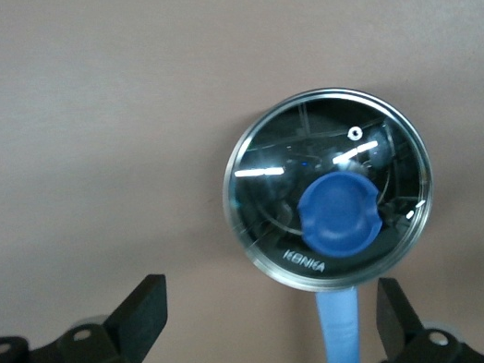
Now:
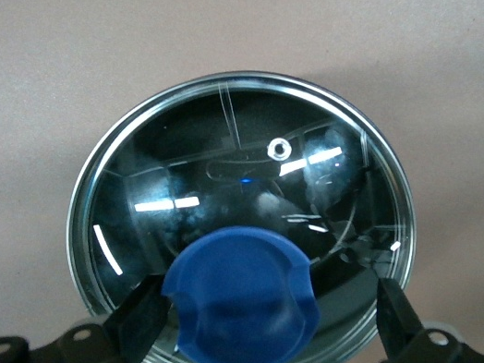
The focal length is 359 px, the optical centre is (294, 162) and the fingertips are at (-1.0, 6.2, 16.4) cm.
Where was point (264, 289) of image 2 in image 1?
[351, 206]
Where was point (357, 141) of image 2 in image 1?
[399, 131]
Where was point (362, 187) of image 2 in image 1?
[391, 169]
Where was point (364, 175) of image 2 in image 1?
[392, 162]
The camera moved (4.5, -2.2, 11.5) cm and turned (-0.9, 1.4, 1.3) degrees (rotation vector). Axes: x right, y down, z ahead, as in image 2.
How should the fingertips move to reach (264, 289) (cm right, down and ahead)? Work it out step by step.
Match in image 1: (351, 206)
Lens distortion: small
With the camera's turn undone = (351, 206) rotated by (0.9, -1.4, -1.3) degrees = (343, 199)
Shift in y = 199 - 289 = -90 px
Pixels from centre = 199 - 162 = 37 px
Depth = (focal length × move down - pixels from centre × move ahead) / shift = (359 × (-2.2) - 37 × 11.5) / (-90) = (-789.8 - 425.5) / (-90) = -1215.3 / (-90) = 13.5 cm
Right of the camera = (x - centre x) × depth / focal length = (264 - 294) × 13.5 / 359 = -1.1 cm
Down from the camera = (y - centre y) × depth / focal length = (289 - 162) × 13.5 / 359 = 4.8 cm
From the fingertips = (right, down, depth) - fingertips = (-1.1, 4.8, 13.5) - (-1.0, 6.2, 16.4) = (-0.1, -1.4, -2.9) cm
Between the fingers? maybe
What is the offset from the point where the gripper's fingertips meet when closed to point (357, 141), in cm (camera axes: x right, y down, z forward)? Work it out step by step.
Match in image 1: (399, 131)
Lens distortion: small
With the camera's turn undone = (399, 131) rotated by (0.9, -1.4, -1.3) degrees = (389, 123)
Shift in x = 389 - 357 = 32 px
Pixels from centre = 389 - 294 = 95 px
Depth = (focal length × move right - pixels from centre × move ahead) / shift = (359 × 4.5 - 95 × 11.5) / 32 = (1615.5 - 1092.5) / 32 = 523 / 32 = 16.3 cm
Right of the camera = (x - centre x) × depth / focal length = (357 - 294) × 16.3 / 359 = 2.9 cm
Down from the camera = (y - centre y) × depth / focal length = (141 - 162) × 16.3 / 359 = -1.0 cm
From the fingertips = (right, down, depth) - fingertips = (2.9, -1.0, 16.3) - (-1.0, 6.2, 16.4) = (3.9, -7.2, -0.1) cm
Between the fingers? no
